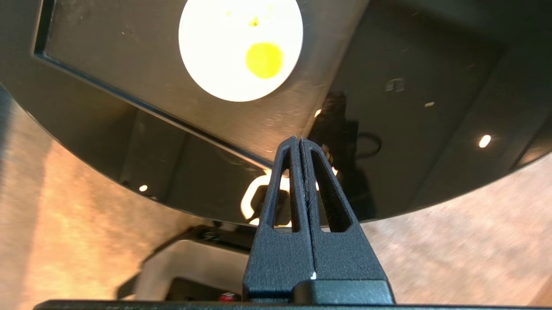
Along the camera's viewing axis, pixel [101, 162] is 14.6 inches out.
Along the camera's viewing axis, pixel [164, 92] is 12.8 inches out.
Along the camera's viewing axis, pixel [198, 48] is 11.2 inches out.
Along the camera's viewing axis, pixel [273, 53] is 11.2 inches out.
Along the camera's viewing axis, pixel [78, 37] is 13.2 inches out.
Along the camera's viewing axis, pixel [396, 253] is 29.7 inches out.
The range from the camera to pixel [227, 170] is 13.1 inches.
